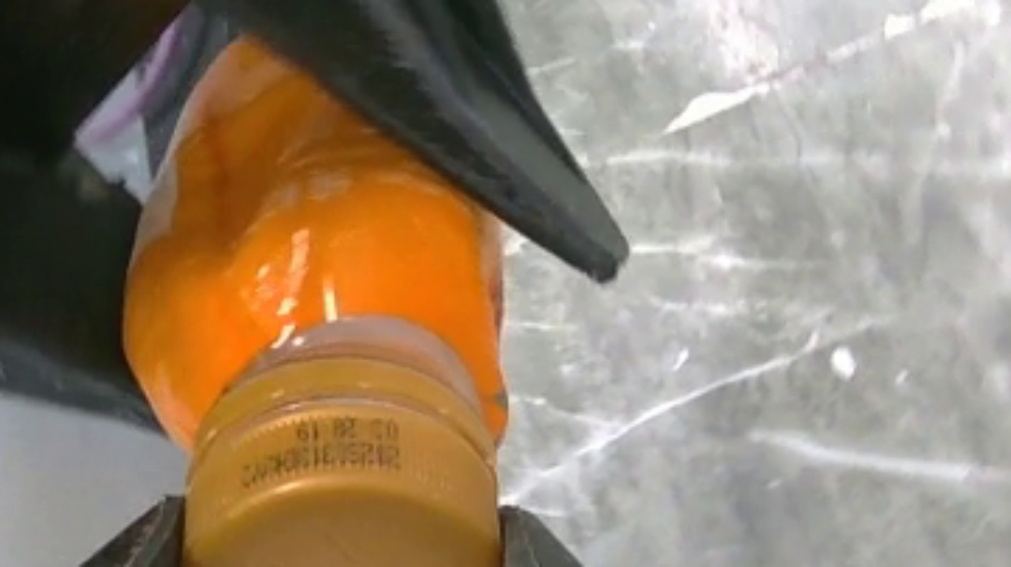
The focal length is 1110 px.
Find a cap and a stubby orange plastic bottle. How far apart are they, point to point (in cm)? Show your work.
Cap: pixel (341, 559), depth ≈ 12.8 cm
Stubby orange plastic bottle: pixel (315, 279), depth ≈ 14.5 cm
Gap in the image plane ≈ 3.5 cm
Depth gap = 14.5 − 12.8 = 1.7 cm
Straight-line distance = √(gap in the image plane² + depth gap²) = √(3.5² + 1.7²) = 3.9 cm
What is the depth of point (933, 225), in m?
0.29
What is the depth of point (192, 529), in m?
0.13
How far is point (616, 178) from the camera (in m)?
0.35
